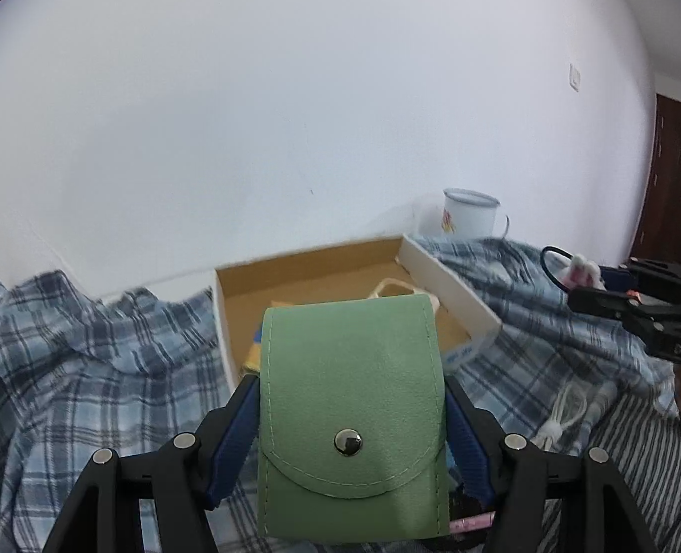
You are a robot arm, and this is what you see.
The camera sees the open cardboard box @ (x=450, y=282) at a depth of 32.1 centimeters.
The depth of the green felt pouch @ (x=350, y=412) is 9.8 centimeters.
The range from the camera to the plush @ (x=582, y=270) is 17.3 centimeters.
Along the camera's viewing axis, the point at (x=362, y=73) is 41.8 centimeters out.
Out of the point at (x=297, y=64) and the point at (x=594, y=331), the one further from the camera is the point at (x=297, y=64).
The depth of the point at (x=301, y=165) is 45.0 centimeters.
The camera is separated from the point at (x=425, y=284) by 35.7 centimeters.
